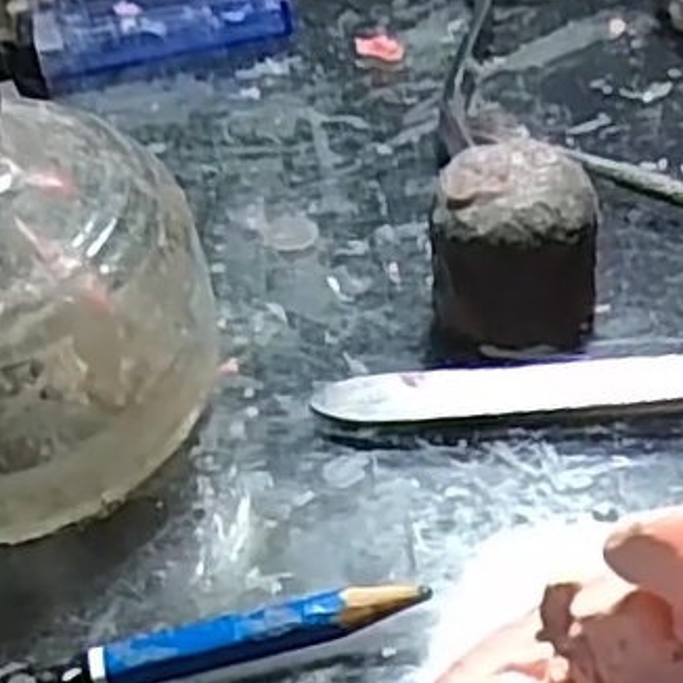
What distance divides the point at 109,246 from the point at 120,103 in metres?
0.124

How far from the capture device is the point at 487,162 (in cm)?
21.7

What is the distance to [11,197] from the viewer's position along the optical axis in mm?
189

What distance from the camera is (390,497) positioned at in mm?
205

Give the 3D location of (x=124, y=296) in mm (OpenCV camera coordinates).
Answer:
(-33, -7, 189)

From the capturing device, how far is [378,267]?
24.8 centimetres

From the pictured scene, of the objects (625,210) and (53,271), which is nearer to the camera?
(53,271)

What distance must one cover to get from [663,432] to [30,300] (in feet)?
0.347

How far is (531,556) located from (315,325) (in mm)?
68

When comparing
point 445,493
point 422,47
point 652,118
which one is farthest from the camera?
point 422,47

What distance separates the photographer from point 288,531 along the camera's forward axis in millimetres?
201

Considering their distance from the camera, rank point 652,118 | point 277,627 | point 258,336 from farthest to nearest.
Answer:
1. point 652,118
2. point 258,336
3. point 277,627

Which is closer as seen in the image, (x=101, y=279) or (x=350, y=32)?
(x=101, y=279)

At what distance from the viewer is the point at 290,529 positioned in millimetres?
202

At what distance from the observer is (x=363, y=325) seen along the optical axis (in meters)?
0.238

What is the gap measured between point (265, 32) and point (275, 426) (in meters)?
0.135

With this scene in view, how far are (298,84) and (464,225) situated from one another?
4.13 inches

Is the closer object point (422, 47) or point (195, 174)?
point (195, 174)

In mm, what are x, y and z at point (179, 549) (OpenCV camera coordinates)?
(-27, 34, 202)

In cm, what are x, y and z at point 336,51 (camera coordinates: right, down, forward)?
(-0.1, -7.4, 31.1)

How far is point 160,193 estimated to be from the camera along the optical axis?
206 mm

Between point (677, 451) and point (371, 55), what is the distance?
14.4 cm

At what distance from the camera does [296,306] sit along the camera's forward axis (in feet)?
0.795
